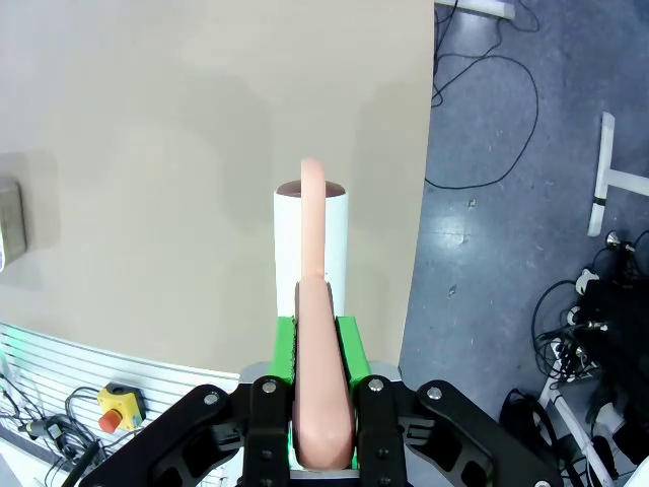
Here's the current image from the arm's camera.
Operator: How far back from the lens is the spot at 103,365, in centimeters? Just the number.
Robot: 62.0
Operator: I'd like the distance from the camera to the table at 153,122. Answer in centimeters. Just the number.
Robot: 34.3
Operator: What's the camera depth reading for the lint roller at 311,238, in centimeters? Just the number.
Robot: 17.2
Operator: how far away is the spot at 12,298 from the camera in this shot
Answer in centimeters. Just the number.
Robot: 42.3
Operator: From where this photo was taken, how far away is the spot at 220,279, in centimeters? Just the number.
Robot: 38.6
